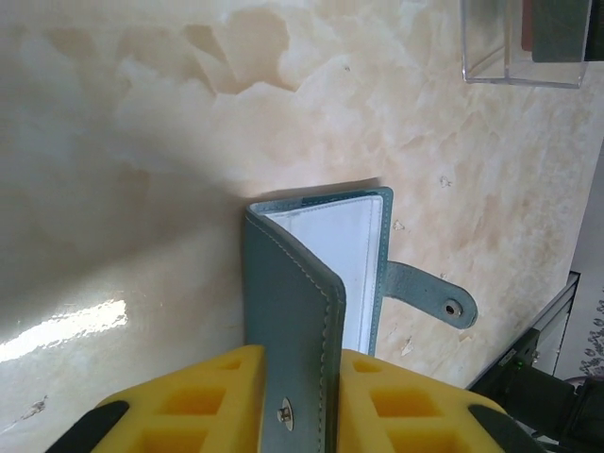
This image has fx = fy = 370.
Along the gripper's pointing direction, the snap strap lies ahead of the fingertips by 82 mm.
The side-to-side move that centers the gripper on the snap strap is 70 mm to the right.
